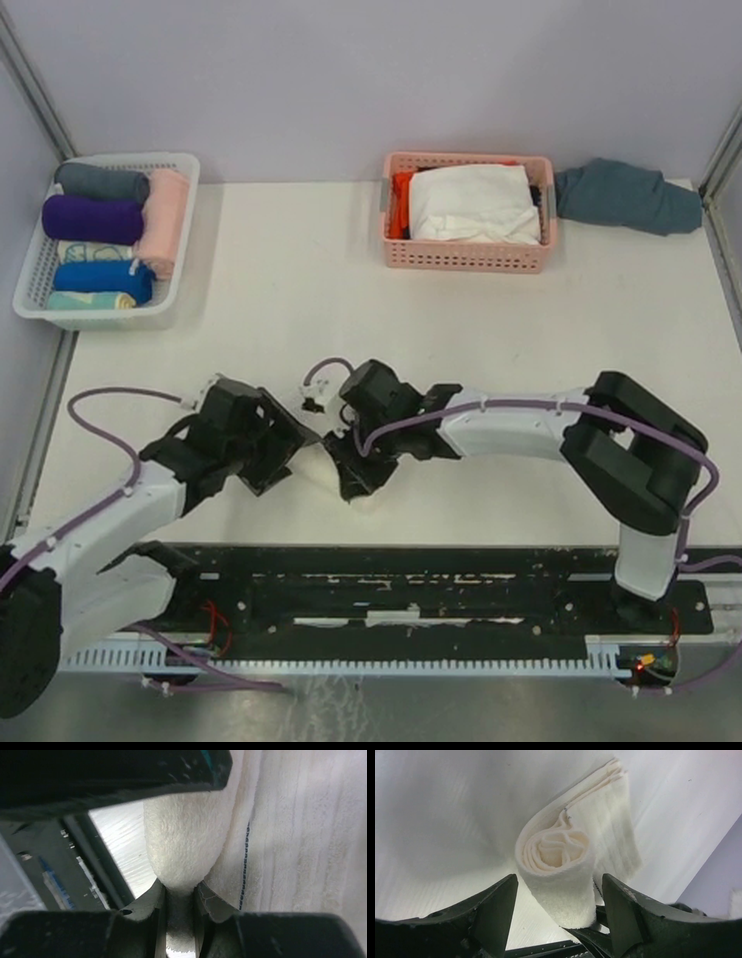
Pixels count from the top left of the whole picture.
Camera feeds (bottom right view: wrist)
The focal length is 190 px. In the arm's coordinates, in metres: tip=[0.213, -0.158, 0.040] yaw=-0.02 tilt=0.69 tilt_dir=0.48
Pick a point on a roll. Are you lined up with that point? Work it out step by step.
Roll: pixel (556, 858)
Spot straight below the gripper: (559, 877)
Offset right in the picture ≈ 0.001 m
Offset up in the picture ≈ 0.017 m
Picture right, in the arm's axes = (cos(yaw), sin(yaw)) = (cos(-0.02), sin(-0.02)) = (1.000, -0.020)
Picture up, in the arm's axes = (-sin(yaw), cos(yaw)) = (0.020, 1.000)
Move = offset right · picture right + offset up · picture up = 0.001 · (1.000, -0.020) + 0.017 · (0.020, 1.000) = (0.001, 0.017) m
Target = tip + move = (0.213, -0.158) + (0.001, 0.017) = (0.214, -0.141) m
Distance to move = √(0.001² + 0.017²) = 0.017 m
Lined up (within 0.02 m)? 0.017 < 0.02, so yes
